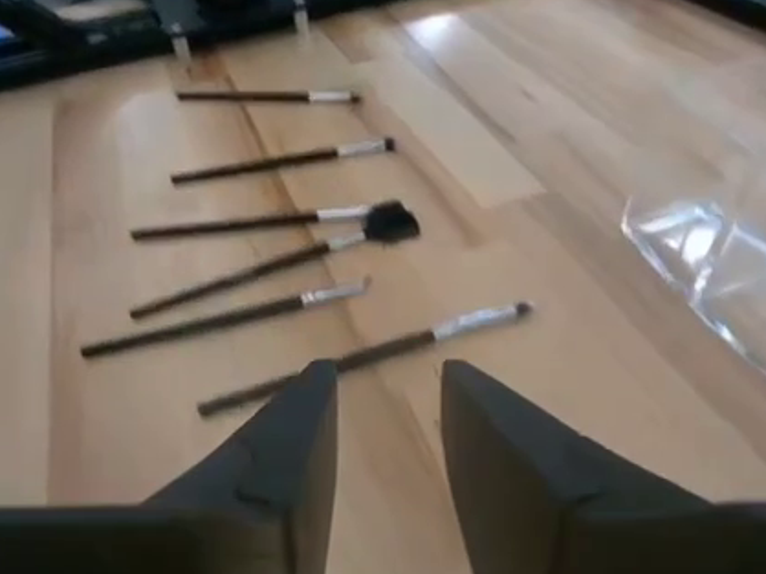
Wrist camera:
Tell me the distance from the viewpoint to the thin black silver-ferruled makeup brush at (x=486, y=318). In metres, please. Number only.
=> 0.270
Do I correct left or right to get aligned with the thin black silver-ferruled makeup brush at (x=486, y=318)?
=> right
